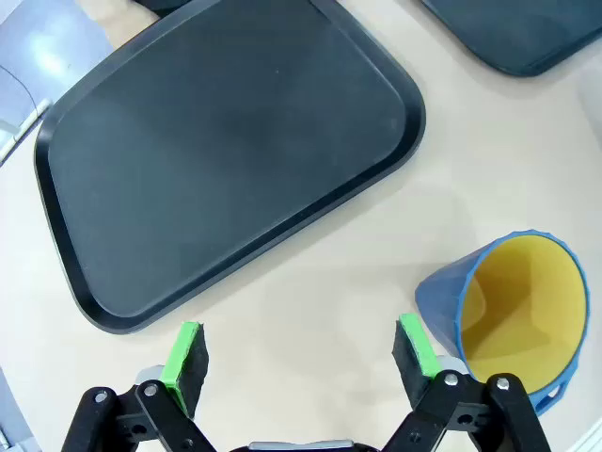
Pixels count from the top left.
Operator: Give me the depth of the dark-blue mug seen at <522, 316>. No need to be exact.
Robot: Around 18 cm.
Operator: How much distance separates the camera from the black tray seen at <226, 151>? No need to be exact.
Robot: Around 27 cm.
Operator: Report the depth value at the spot at <381, 203>. No need to be exact.
Robot: Around 25 cm.
Operator: Report the depth value at the table seen at <310, 282>. No need to be exact.
Robot: Around 25 cm.
Operator: camera to the spot at <371, 243> distance pls
No need to be exact.
Robot: Around 25 cm.
Operator: So how far away from us is the spot at <498, 133> in this picture? No need to be exact.
Robot: Around 25 cm.
Operator: Depth to the spot at <433, 269>, please. No need to be exact.
Robot: Around 24 cm.
